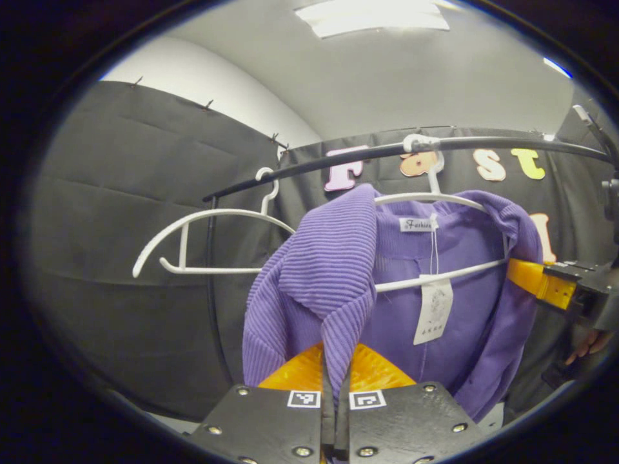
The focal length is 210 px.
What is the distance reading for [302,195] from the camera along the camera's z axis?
1233 mm

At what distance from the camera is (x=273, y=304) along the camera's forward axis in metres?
0.15

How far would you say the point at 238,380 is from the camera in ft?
2.66

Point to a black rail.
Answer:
(498,144)

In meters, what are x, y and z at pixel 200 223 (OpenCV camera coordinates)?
(-0.539, -0.050, 0.919)

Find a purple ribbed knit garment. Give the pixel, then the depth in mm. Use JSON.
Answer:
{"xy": [331, 270], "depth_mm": 134}

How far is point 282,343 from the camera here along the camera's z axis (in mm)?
139

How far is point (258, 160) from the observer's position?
1.29 meters

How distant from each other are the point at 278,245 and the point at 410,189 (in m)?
0.82

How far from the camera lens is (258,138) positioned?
4.322 feet

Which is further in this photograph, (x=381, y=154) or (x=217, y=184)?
(x=217, y=184)

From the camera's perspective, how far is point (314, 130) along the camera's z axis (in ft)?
8.54

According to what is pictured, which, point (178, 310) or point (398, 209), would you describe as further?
point (178, 310)

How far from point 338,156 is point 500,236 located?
262mm

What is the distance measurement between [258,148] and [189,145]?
52.3cm

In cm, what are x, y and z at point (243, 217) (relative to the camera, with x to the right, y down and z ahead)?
(-37.7, -9.3, 112.6)

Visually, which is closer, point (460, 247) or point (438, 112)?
point (460, 247)

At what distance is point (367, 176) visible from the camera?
106.9 cm

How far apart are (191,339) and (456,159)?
5.451 feet

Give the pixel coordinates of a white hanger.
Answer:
(434, 198)
